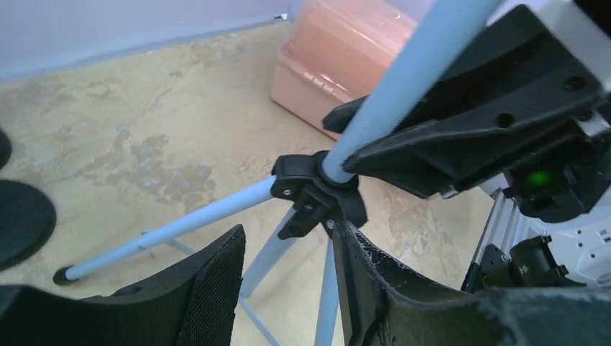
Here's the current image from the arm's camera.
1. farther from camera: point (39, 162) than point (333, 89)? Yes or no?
No
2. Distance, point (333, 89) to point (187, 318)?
About 492 mm
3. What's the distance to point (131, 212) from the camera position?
About 396 mm
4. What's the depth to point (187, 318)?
About 72 mm
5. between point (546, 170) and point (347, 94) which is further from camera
Point (347, 94)
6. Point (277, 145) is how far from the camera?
About 561 mm
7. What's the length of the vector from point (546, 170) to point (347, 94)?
About 334 mm
